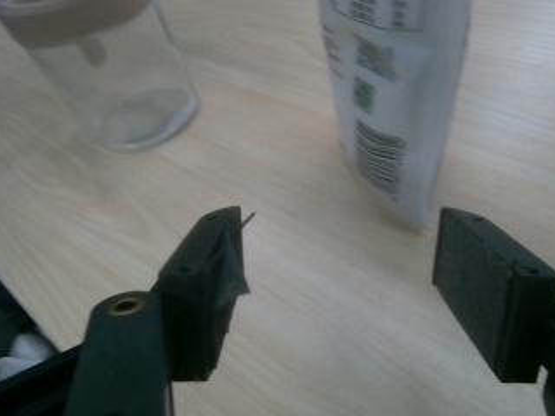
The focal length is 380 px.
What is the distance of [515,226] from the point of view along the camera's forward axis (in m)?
0.166

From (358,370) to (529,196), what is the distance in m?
0.118

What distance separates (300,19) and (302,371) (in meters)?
0.300

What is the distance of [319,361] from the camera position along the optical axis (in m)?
0.148

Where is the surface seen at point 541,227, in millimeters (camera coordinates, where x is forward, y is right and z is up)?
(162, 120, -9)

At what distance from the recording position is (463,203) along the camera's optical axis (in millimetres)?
179

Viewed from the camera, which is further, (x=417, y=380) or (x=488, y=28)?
(x=488, y=28)

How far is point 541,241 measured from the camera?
15.8 cm

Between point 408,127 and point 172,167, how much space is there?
0.155 meters

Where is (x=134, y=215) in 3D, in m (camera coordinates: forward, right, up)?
(0.223, -0.082, -0.004)

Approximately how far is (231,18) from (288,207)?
9.84 inches

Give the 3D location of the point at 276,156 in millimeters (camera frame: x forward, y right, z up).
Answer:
(229, 0, 31)

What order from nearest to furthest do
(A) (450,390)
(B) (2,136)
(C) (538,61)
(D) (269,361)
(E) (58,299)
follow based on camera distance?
(A) (450,390), (D) (269,361), (E) (58,299), (C) (538,61), (B) (2,136)

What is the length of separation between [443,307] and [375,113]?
0.084 meters

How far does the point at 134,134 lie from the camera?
0.248 meters

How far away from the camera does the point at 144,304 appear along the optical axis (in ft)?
0.219

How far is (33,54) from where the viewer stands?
207 mm

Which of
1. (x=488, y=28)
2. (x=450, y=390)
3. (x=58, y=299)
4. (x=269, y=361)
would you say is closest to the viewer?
(x=450, y=390)

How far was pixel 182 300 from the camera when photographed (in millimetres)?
69

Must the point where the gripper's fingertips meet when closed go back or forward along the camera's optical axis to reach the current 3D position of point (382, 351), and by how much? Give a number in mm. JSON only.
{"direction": "forward", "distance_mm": 34}

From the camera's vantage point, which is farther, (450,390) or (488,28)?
(488,28)

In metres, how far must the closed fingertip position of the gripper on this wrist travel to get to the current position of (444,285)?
0.034

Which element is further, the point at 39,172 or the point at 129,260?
the point at 39,172

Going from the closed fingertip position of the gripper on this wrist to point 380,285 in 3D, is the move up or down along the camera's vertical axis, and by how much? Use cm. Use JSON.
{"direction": "down", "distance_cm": 2.7}

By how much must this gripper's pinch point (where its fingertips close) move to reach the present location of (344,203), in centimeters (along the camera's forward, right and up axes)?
(8.4, 1.8, 0.9)

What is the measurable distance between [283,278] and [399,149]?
0.254 ft

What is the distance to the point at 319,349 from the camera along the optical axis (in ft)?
0.496
